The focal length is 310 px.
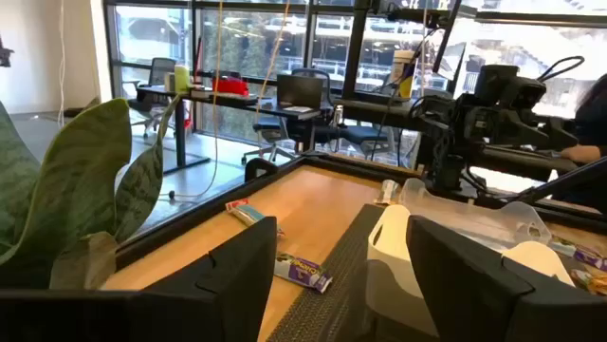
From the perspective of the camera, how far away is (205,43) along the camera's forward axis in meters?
3.64

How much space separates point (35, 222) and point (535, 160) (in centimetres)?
111.1

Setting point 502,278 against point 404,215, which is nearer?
point 502,278

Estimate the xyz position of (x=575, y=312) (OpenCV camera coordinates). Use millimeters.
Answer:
(38, 19, 43)

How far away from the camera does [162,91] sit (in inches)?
102.17

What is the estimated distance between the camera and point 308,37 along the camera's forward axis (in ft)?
11.18

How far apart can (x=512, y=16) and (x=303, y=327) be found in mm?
3571

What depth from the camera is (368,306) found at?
346 mm

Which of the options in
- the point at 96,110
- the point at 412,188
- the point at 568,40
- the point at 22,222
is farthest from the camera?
the point at 568,40

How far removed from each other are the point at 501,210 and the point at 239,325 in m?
0.67

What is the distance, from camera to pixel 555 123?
0.50m

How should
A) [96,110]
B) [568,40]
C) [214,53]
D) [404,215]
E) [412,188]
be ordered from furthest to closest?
[214,53], [568,40], [412,188], [404,215], [96,110]

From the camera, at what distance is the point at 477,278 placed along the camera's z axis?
65 millimetres

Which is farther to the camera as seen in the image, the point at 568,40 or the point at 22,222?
the point at 568,40

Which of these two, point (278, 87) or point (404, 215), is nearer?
point (404, 215)

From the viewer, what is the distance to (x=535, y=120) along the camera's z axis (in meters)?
0.52

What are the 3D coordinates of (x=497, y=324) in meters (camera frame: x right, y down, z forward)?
(0.037, 0.029, 0.059)

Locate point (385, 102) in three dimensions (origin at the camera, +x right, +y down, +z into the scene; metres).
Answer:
(0.294, -0.267, 1.136)

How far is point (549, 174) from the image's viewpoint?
0.89 metres

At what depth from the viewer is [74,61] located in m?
3.52

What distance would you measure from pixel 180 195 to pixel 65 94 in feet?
7.59

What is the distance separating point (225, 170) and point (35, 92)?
2.27 meters

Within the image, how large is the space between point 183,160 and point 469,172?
109.94 inches
